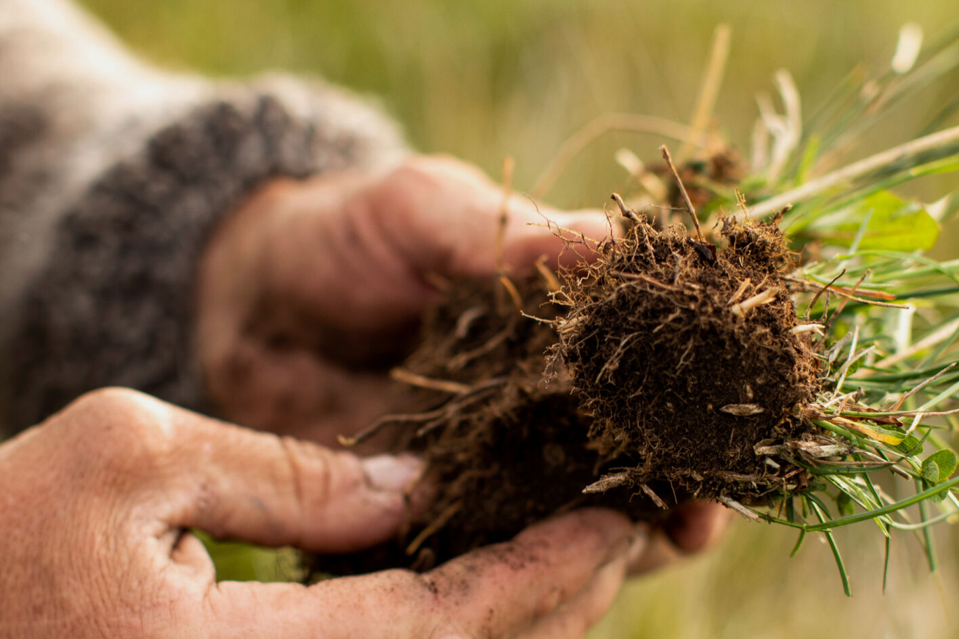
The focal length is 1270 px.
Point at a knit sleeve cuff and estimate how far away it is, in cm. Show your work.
Pixel: (164, 239)
Endpoints: (1, 418), (324, 88)
Apparent size = √((324 − 1)² + (418 − 88)²) = 462 px
Actual size ≈ 10.5 cm
Distance = focal length × actual size / apparent size = 1270 × 10.5 / 462 = 28.9 cm
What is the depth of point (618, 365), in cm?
16.6
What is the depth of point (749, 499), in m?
0.174
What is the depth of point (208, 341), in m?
0.289
